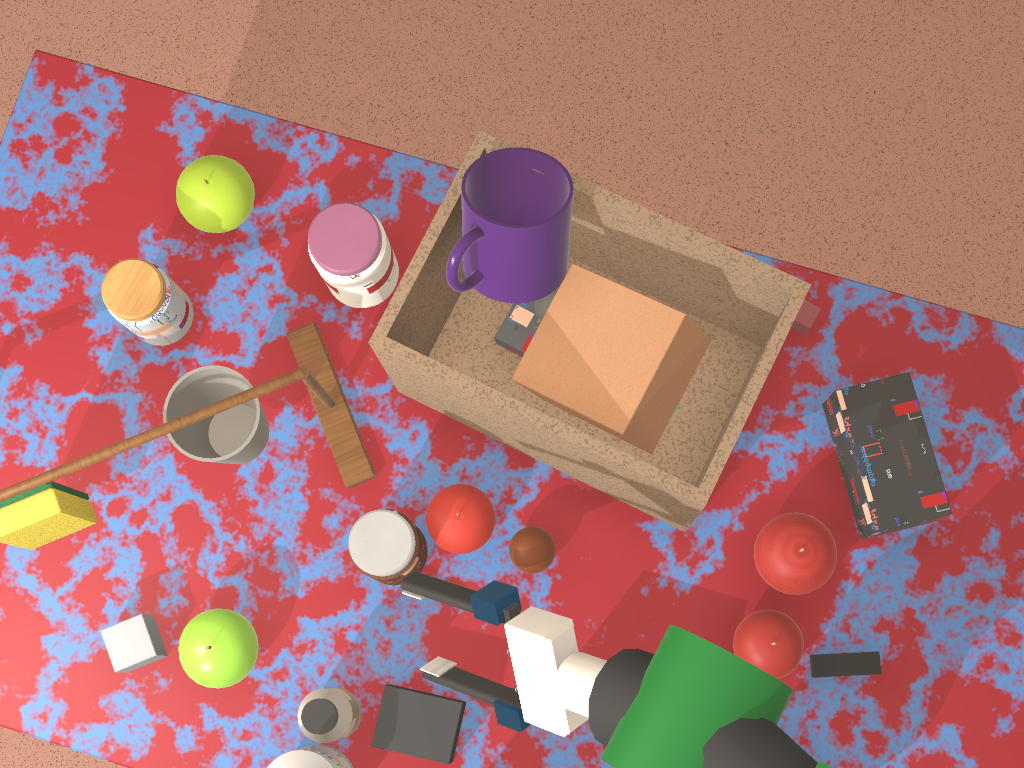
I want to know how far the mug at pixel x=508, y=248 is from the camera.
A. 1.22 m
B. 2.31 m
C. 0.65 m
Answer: A.
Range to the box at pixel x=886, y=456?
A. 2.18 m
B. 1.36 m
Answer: B.
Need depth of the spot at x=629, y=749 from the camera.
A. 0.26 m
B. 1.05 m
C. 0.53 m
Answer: B.
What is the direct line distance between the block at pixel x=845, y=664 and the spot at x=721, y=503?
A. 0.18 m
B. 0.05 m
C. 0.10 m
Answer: A.
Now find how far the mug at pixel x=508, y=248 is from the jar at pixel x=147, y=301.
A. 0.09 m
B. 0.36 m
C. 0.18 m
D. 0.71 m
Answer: B.
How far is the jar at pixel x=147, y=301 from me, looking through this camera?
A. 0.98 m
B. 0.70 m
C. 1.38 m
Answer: C.
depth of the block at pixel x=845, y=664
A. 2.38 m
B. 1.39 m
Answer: B.
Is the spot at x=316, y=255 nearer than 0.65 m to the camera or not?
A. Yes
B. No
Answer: B.
